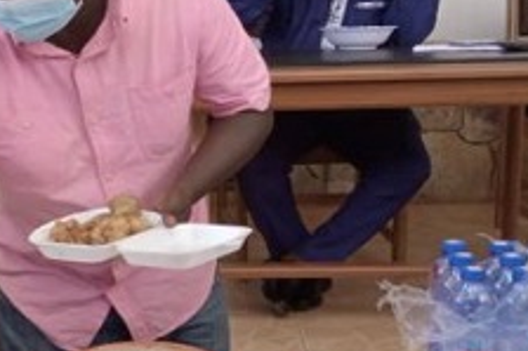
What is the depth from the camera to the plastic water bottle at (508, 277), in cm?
149.4
